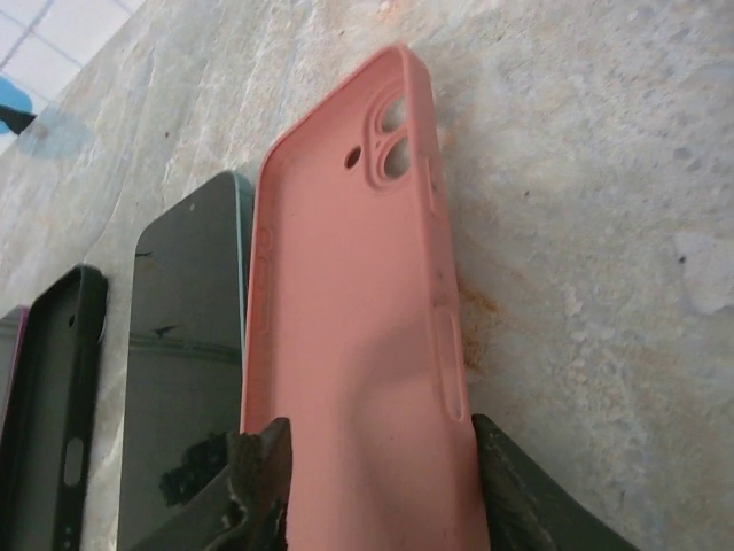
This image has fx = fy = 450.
**Need to know if the spot at (457, 458) is further from the camera than the phone near (184, 344). Write 1 for yes and 0 for no.**
0

**How far apart are the phone near (184, 344) and the pink case near (344, 321) in real space, point to point? Answer in a sentence.**
The distance is about 7.6 centimetres.

**what is distance of the spot at (38, 134) to the camera
Answer in a sentence.**
The depth is 39.5 centimetres.

**The pink case near (344, 321) is how far from the camera? Answer in a sentence.**
The camera is 12.0 centimetres from the pink case near (344, 321).

